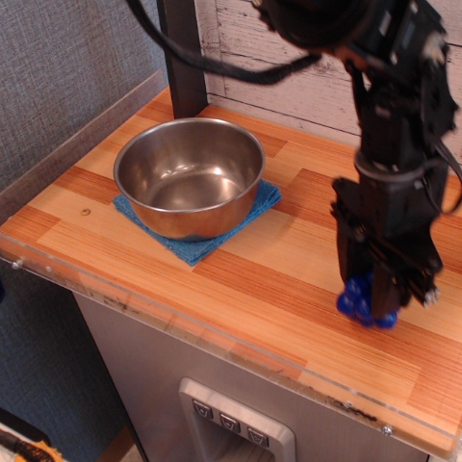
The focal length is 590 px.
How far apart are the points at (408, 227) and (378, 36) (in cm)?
13.2
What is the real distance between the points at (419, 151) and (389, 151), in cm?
2.1
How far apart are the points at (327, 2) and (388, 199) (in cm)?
14.0
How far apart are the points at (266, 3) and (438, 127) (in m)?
0.12
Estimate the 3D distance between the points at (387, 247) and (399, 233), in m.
0.02
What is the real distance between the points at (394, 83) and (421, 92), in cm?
4.3
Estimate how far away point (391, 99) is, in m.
0.31
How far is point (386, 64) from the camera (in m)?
0.26
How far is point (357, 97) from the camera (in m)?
0.32
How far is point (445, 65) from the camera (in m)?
0.29
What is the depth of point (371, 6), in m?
0.21
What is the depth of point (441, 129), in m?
0.32
